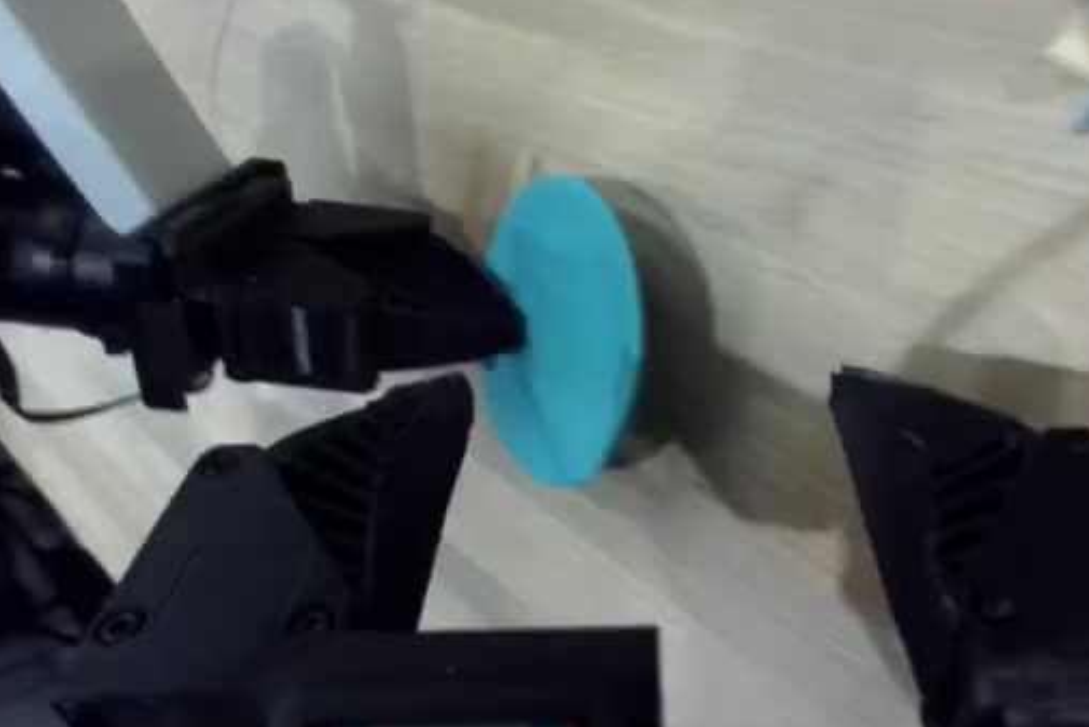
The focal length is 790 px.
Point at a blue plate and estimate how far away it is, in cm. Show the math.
Location: (568, 324)
Opposite edges: (556, 486), (572, 178)
Apparent size = √((572 - 556)² + (486 - 178)²) = 308 px
Real size ≈ 11.2 cm
Depth = focal length · real size / apparent size = 790 · 11.2 / 308 = 28.7 cm
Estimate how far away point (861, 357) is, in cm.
25.2
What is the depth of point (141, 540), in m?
0.544
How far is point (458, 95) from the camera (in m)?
0.344
